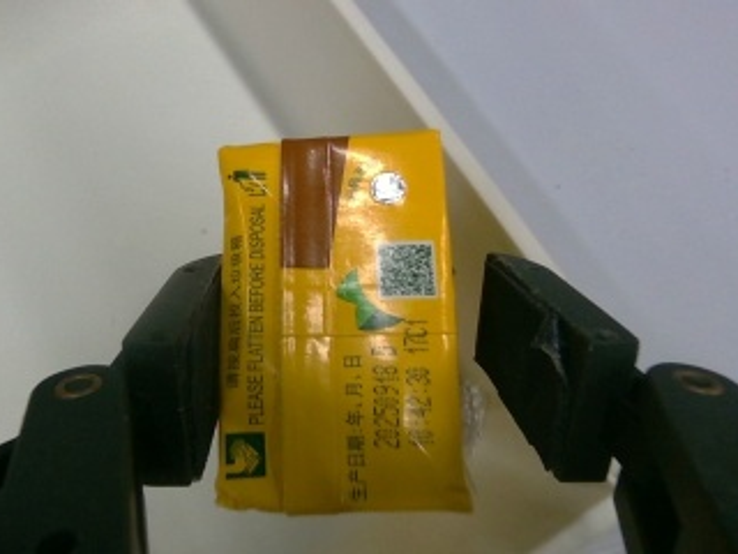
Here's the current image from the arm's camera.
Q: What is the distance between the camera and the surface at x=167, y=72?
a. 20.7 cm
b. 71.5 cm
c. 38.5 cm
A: a
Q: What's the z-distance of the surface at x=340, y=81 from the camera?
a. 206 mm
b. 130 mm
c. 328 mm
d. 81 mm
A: a
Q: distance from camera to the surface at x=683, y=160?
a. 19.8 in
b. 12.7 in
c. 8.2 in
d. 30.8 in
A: c
